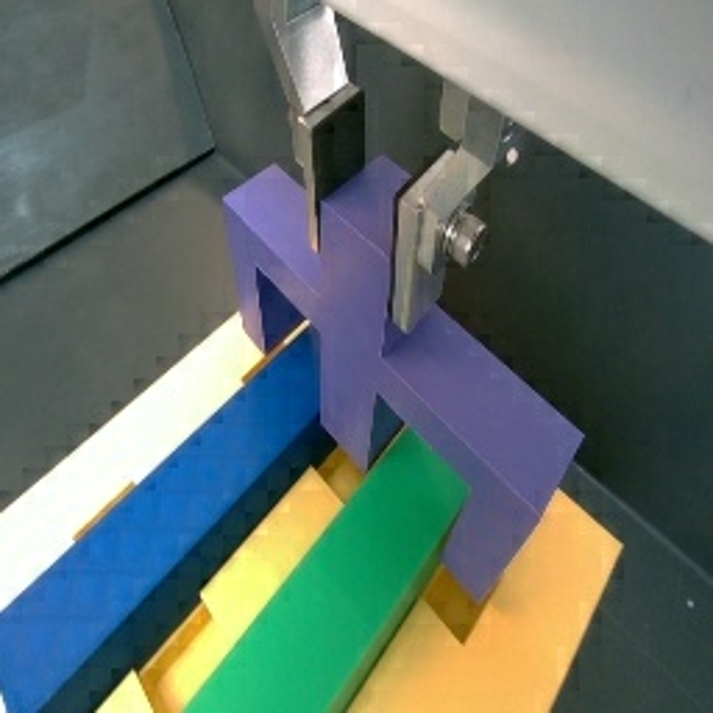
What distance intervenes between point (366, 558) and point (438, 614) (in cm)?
5.1

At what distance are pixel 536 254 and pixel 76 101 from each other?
42.9 cm

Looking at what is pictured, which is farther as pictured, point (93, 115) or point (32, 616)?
point (93, 115)

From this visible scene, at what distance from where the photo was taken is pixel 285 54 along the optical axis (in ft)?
0.400

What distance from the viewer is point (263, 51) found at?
38.1cm

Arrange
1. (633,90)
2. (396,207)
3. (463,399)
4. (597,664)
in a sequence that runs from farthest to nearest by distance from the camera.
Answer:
(597,664) → (463,399) → (396,207) → (633,90)

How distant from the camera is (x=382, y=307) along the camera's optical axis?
0.141 metres

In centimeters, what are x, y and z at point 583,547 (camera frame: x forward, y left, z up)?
(20.3, -11.1, -6.8)

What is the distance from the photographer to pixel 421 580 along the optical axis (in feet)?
0.617

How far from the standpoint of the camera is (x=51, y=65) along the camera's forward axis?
40.8cm

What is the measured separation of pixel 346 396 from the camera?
188mm

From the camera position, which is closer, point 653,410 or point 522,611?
point 522,611

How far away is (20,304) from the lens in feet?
1.203

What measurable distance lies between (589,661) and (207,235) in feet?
1.242

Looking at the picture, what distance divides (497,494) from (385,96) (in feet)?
0.806

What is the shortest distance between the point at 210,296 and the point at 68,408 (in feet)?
0.400

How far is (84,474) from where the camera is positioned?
0.742ft

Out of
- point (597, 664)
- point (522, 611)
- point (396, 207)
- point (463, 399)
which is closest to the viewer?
point (396, 207)

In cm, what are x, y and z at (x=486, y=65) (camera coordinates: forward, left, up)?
(7.1, -2.3, 3.6)

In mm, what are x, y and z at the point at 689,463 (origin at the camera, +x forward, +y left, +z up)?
(239, -189, -45)

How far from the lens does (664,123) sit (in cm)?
5.8

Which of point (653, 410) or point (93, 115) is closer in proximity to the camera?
point (653, 410)

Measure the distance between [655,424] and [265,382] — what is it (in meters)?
0.219
